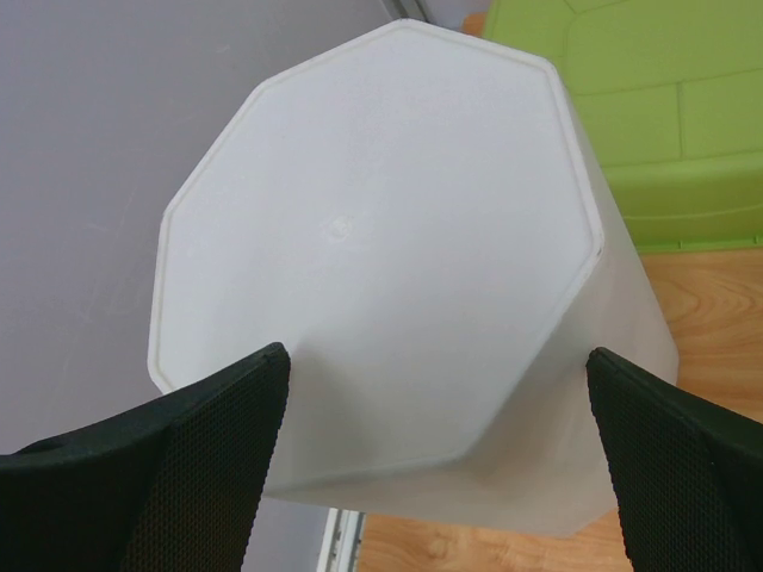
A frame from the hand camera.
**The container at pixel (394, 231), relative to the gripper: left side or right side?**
left

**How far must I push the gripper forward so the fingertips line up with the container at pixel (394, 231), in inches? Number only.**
1.0

